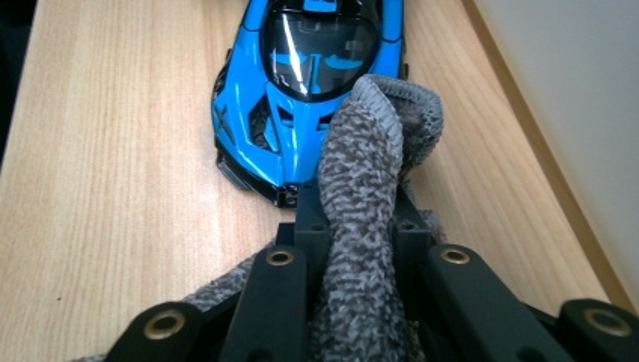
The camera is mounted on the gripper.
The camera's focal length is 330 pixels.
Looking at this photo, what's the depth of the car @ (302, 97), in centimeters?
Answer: 12.0
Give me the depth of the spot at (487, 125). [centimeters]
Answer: 13.4
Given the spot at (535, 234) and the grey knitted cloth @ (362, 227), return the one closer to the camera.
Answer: grey knitted cloth @ (362, 227)
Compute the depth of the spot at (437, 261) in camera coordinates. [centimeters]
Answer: 6.7
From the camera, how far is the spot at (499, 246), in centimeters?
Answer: 11.4
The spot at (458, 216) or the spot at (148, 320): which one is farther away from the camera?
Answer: spot at (458, 216)
